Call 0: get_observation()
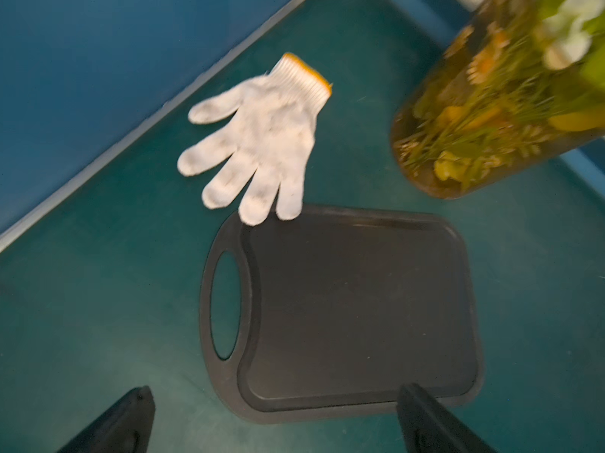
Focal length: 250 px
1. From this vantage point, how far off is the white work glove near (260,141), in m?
approx. 0.279 m
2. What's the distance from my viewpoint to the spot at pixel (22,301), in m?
approx. 0.191 m
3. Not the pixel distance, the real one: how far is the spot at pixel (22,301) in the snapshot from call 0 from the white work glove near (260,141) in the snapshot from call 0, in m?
approx. 0.257 m
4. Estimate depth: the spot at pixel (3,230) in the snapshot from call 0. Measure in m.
approx. 0.198 m
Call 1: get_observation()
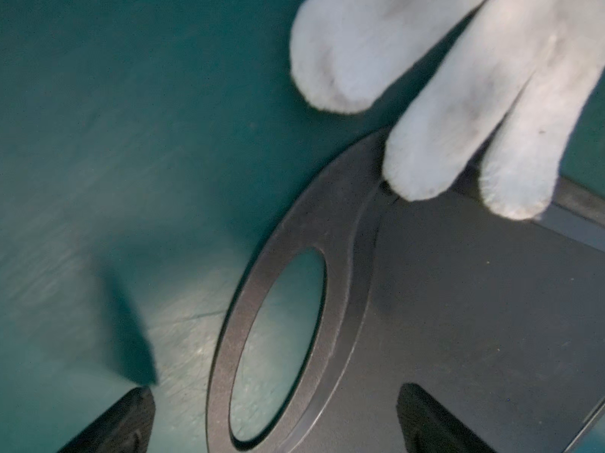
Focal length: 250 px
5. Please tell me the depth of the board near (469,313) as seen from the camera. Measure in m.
approx. 0.130 m
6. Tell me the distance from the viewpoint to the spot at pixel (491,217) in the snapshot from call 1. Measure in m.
approx. 0.113 m
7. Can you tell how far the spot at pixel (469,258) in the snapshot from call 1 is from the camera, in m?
approx. 0.116 m
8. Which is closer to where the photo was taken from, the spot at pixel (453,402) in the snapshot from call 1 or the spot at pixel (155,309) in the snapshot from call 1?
the spot at pixel (155,309) in the snapshot from call 1
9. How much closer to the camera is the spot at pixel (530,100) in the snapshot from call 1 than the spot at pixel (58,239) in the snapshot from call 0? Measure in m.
0.120 m
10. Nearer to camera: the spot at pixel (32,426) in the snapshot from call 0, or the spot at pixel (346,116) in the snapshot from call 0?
the spot at pixel (32,426) in the snapshot from call 0
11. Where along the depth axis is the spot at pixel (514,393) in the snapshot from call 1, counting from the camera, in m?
approx. 0.169 m
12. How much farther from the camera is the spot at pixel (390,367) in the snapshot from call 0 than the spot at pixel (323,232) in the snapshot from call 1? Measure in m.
0.179 m
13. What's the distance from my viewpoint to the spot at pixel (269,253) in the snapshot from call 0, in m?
approx. 0.261 m
